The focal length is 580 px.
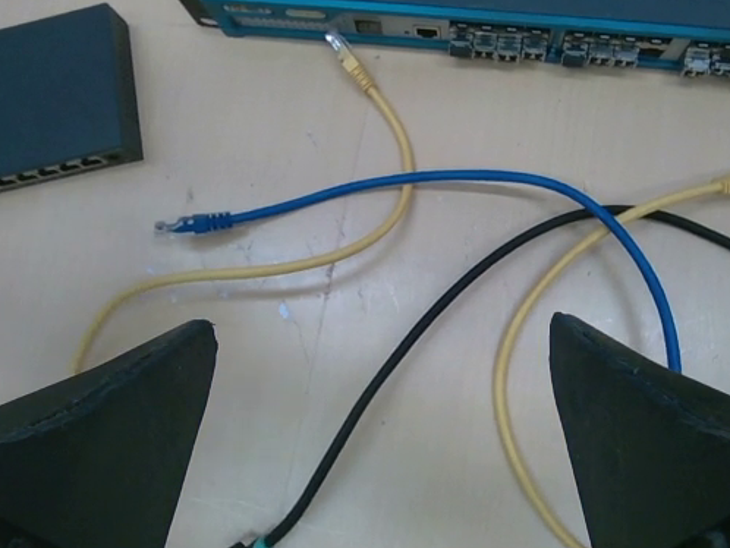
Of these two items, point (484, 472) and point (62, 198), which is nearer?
point (484, 472)

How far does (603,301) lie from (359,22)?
216 millimetres

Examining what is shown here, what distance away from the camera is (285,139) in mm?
364

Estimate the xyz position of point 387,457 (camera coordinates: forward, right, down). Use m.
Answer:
(0.324, 0.013, 0.102)

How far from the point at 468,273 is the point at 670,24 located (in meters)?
0.171

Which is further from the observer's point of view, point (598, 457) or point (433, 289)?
point (433, 289)

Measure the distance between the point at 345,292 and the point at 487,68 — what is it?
0.534ft

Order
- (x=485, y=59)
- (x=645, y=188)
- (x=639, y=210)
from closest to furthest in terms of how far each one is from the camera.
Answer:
(x=639, y=210) → (x=645, y=188) → (x=485, y=59)

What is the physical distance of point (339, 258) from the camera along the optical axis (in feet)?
1.107

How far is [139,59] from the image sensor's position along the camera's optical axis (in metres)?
0.389

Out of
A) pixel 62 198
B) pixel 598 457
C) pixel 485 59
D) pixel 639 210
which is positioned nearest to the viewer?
pixel 598 457

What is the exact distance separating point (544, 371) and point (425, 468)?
8.5cm

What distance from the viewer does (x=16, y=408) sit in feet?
0.306

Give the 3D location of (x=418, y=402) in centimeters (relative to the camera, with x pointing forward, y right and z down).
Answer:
(32.6, 3.0, 7.2)

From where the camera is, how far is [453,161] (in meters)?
0.344

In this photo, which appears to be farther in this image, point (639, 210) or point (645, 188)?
point (645, 188)

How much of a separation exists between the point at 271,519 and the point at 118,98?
265 mm

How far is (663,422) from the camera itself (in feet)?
0.272

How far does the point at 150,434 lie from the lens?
116 mm

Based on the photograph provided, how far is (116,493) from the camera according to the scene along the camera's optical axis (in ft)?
0.336

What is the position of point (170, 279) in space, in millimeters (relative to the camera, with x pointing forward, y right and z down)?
(343, -112, 3)

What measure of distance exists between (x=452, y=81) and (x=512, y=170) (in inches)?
2.99

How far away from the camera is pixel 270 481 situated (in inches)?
13.09
